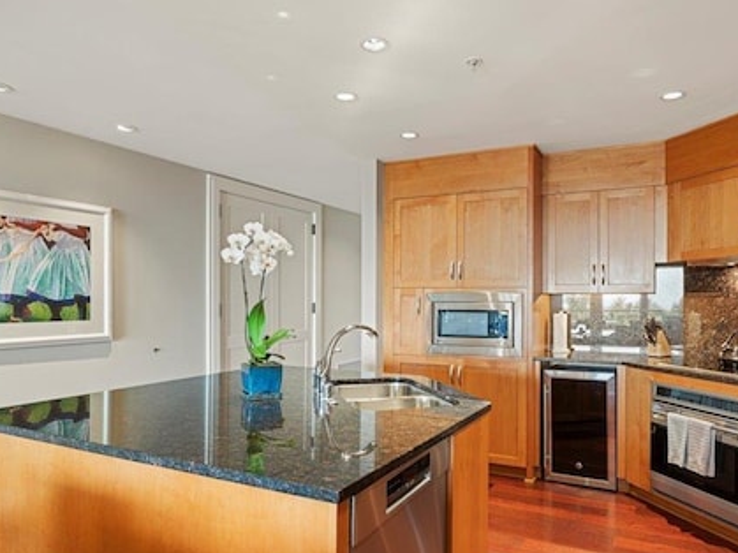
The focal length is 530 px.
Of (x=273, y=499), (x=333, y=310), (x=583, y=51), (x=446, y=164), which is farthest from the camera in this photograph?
(x=333, y=310)

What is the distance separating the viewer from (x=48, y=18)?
84.6 inches

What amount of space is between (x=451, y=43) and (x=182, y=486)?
75.0 inches

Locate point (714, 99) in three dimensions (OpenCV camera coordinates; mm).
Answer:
(1872, -957, 2730)

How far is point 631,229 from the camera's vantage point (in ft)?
11.7

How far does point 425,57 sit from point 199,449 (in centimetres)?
184

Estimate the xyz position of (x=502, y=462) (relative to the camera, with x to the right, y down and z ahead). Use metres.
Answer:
(0.96, 1.32, 3.64)

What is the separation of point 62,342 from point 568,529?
3278 mm

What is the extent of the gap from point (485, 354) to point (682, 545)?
1.63m

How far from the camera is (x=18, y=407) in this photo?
1954 millimetres

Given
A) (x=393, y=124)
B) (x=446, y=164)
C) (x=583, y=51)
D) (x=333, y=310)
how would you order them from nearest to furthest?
(x=583, y=51)
(x=393, y=124)
(x=446, y=164)
(x=333, y=310)

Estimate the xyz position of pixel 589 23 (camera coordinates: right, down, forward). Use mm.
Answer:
(860, -980, 2010)

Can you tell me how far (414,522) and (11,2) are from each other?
2255 mm

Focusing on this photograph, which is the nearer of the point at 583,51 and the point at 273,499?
the point at 273,499

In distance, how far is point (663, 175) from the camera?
348 centimetres

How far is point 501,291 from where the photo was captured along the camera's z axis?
372 centimetres

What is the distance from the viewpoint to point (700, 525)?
9.06ft

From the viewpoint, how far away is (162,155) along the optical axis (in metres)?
4.14

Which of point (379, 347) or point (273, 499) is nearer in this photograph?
point (273, 499)

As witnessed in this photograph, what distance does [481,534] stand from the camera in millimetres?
1860

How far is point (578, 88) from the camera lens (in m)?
2.64

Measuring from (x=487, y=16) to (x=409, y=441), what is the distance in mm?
1574
